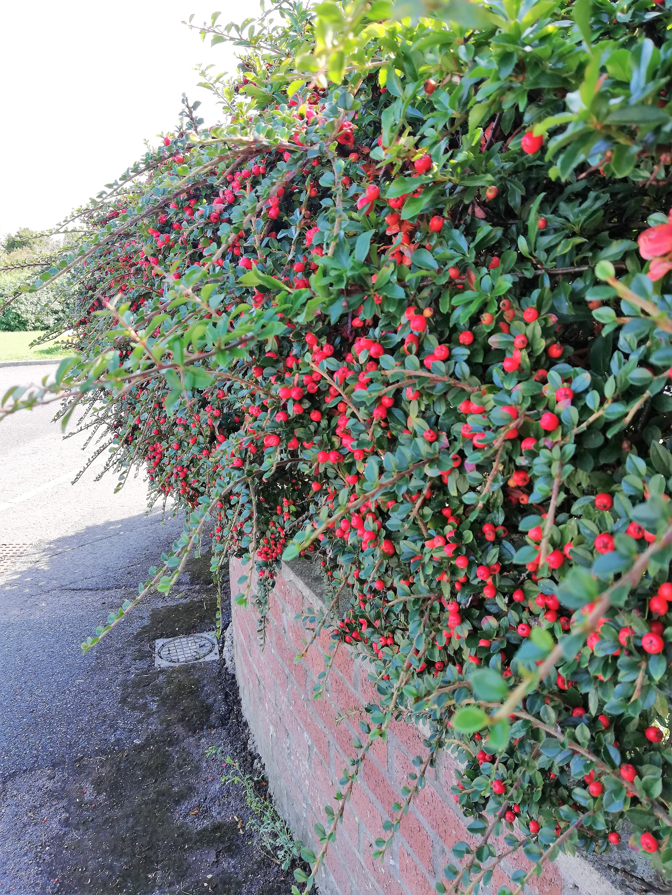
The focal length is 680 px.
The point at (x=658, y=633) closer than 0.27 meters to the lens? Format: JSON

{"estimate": false}

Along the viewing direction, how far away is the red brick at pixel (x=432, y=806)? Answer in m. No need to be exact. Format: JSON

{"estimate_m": 1.03}

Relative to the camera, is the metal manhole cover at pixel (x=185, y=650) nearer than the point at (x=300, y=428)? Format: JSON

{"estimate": false}

